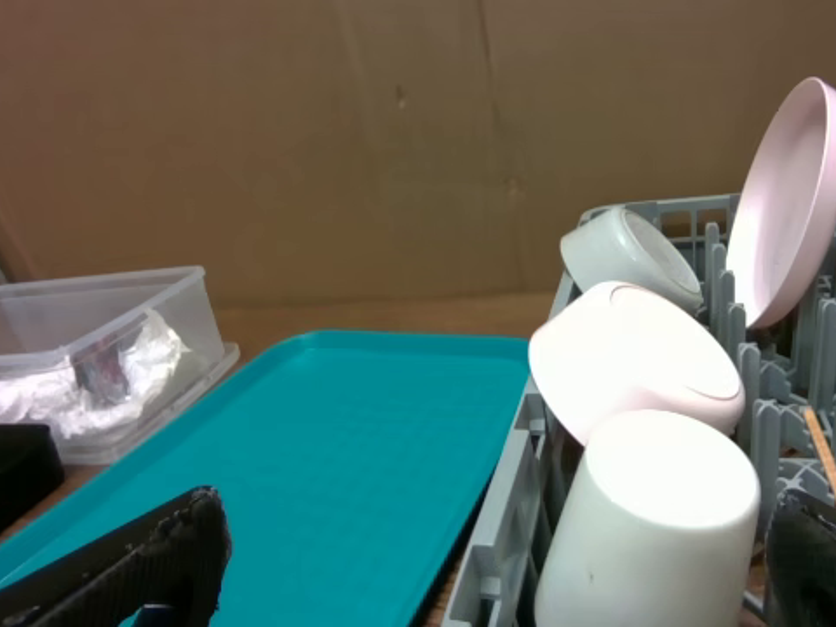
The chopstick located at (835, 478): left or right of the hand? right
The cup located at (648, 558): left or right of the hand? right
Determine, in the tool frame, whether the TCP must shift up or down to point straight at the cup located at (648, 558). down
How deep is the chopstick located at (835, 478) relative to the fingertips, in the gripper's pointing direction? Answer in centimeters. 17.0 cm
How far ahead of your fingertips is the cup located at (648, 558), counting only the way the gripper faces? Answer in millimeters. 49 mm
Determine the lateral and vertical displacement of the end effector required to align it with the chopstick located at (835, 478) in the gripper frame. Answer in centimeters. right: 18.4 cm, then down: 13.9 cm
